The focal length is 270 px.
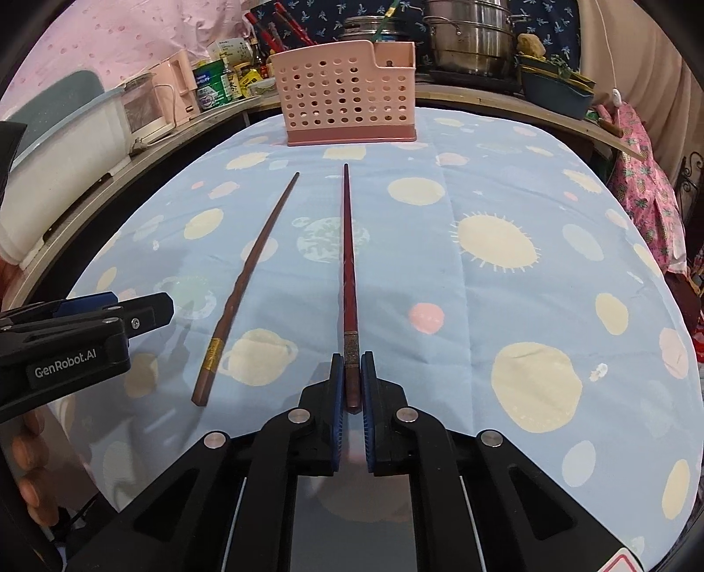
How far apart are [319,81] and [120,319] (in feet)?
1.105

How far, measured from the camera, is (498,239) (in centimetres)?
17.7

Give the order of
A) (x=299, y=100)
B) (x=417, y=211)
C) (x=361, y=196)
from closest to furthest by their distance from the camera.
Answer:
(x=417, y=211), (x=361, y=196), (x=299, y=100)

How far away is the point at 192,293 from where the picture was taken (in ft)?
0.563

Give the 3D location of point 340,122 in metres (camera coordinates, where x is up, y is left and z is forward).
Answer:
(0.228, 0.018, 0.308)

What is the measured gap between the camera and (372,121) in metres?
0.303

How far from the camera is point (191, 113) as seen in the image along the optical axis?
584mm

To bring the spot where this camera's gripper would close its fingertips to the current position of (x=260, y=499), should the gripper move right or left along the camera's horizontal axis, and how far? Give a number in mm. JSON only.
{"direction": "left", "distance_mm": 21}

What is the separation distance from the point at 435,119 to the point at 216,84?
2.510ft

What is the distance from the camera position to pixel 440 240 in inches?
7.11

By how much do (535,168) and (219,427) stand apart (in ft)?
1.294

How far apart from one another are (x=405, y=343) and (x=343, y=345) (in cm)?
3.1

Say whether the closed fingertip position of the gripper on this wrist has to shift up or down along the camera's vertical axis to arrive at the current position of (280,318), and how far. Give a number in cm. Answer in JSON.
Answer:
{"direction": "up", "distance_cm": 2.3}

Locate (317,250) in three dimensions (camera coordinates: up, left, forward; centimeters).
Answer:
(3.1, 2.5, 18.5)

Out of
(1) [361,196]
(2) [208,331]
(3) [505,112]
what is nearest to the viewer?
(2) [208,331]

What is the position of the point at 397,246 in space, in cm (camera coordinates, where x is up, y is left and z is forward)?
(3.3, -2.9, 17.9)

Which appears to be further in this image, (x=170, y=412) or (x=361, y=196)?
(x=361, y=196)

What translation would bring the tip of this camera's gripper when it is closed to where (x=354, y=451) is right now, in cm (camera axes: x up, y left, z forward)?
(-3.0, 0.1, -2.6)

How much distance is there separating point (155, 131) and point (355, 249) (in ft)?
2.357

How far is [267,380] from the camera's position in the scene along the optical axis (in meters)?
0.128

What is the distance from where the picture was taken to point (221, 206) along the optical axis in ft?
0.806

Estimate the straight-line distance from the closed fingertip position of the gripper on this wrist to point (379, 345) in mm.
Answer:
18

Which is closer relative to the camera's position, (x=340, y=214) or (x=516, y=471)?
(x=516, y=471)

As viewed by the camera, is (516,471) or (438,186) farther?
(438,186)

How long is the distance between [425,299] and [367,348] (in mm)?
44

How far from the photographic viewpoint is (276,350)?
0.455ft

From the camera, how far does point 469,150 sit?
285mm
